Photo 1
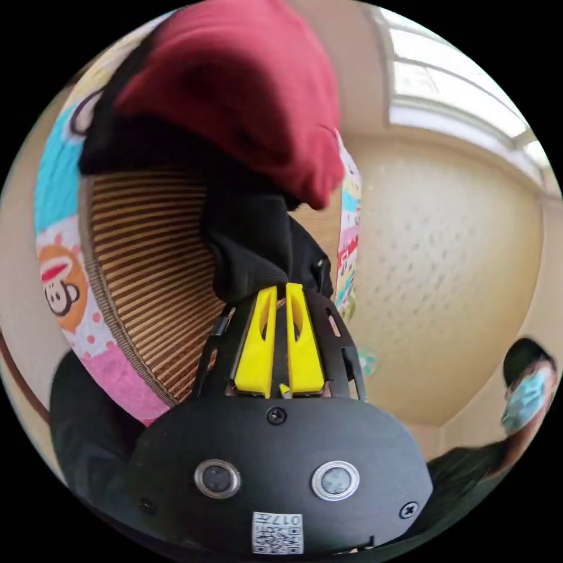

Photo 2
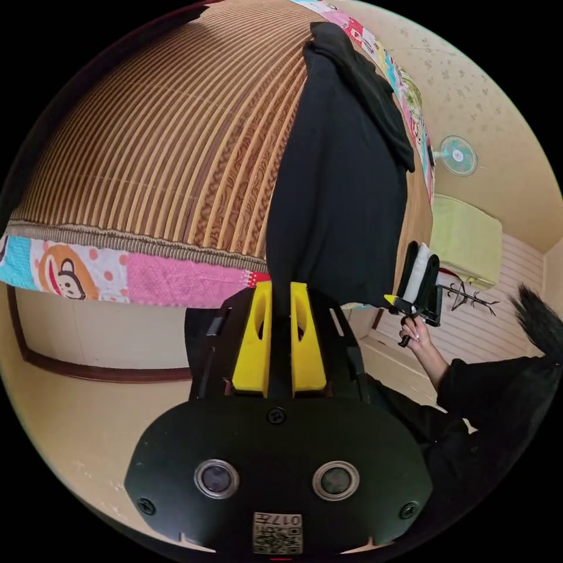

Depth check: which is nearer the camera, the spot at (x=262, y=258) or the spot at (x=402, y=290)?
The spot at (x=262, y=258).
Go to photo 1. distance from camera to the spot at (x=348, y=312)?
166.6 cm.
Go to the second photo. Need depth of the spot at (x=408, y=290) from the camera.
68.6 cm.
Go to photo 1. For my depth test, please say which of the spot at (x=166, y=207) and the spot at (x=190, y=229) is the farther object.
The spot at (x=190, y=229).
